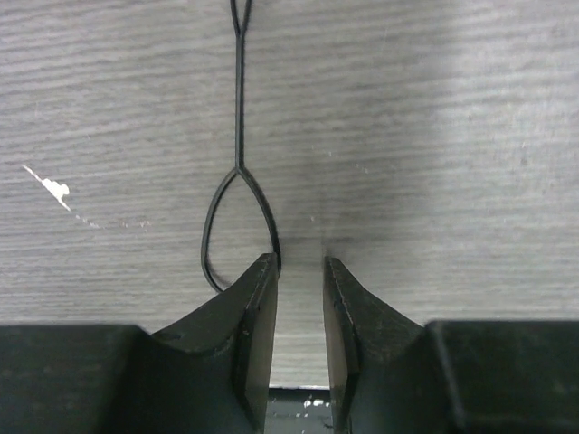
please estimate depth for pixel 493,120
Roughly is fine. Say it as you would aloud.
twelve centimetres

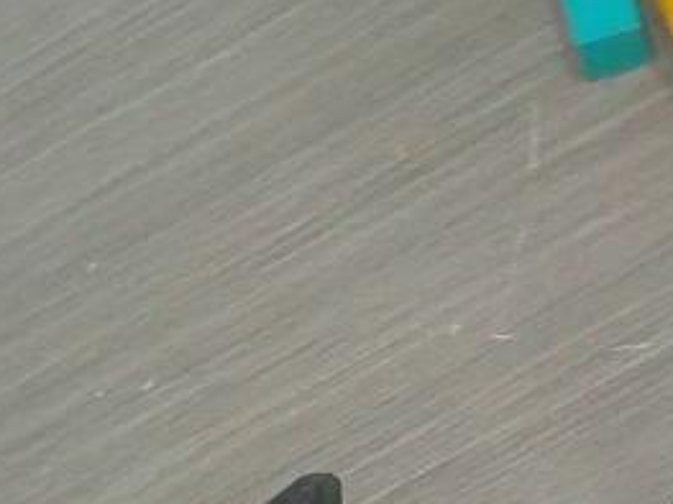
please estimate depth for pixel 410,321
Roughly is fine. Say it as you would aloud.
forty-one centimetres

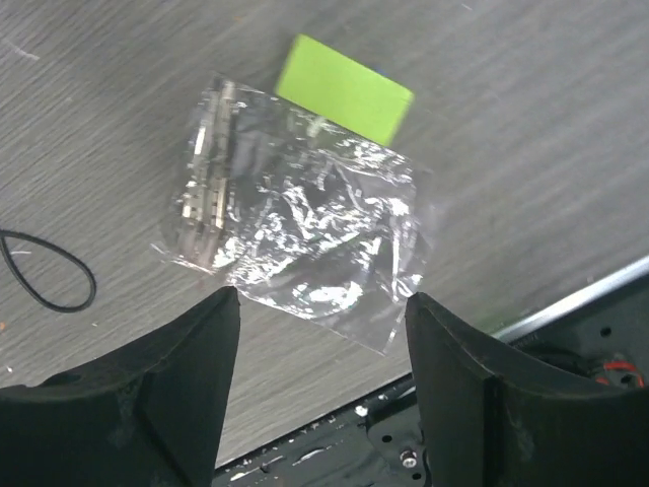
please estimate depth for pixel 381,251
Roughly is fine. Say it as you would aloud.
twenty-three centimetres

